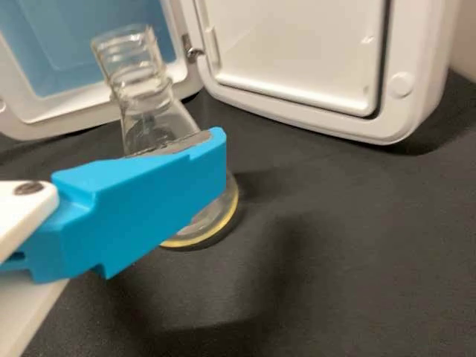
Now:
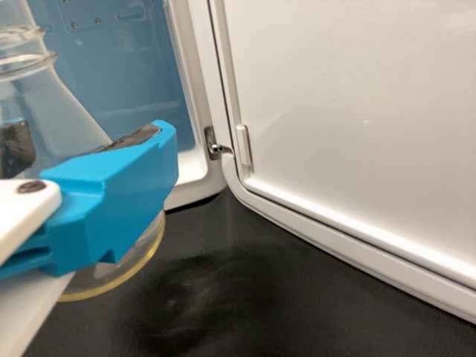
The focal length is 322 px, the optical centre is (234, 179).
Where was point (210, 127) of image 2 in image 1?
[186, 34]
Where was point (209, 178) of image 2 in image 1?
[189, 80]
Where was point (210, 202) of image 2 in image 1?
[191, 101]
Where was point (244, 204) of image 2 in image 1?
[217, 99]
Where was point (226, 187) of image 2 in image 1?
[203, 86]
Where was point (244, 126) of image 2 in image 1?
[211, 28]
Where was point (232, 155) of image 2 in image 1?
[204, 56]
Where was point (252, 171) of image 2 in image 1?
[220, 66]
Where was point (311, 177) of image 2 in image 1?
[259, 62]
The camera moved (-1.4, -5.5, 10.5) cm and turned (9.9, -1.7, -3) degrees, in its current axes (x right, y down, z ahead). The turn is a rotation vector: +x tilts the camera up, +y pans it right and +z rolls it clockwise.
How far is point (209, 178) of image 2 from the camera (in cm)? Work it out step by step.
Match in image 1: (189, 80)
Lens distortion: small
Corrected for the turn = (189, 80) rotated by (-9.9, 1.7, 3) degrees = (204, 137)
Parallax in y = 137 - 178 = -41 px
Pixels from centre = 137 - 179 = -42 px
Depth = (focal length × move down - pixels from centre × move ahead) / parallax = (322 × (-5.5) - (-42) × 10.5) / (-41) = (-1771 - (-441)) / (-41) = -1330 / (-41) = 32.4 cm
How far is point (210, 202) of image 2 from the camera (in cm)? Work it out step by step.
Match in image 1: (191, 101)
Lens distortion: small
Corrected for the turn = (191, 101) rotated by (-9.9, 1.7, 3) degrees = (204, 156)
Parallax in y = 156 - 202 = -46 px
Pixels from centre = 156 - 179 = -23 px
Depth = (focal length × move down - pixels from centre × move ahead) / parallax = (322 × (-5.5) - (-23) × 10.5) / (-46) = (-1771 - (-241.5)) / (-46) = -1529.5 / (-46) = 33.2 cm
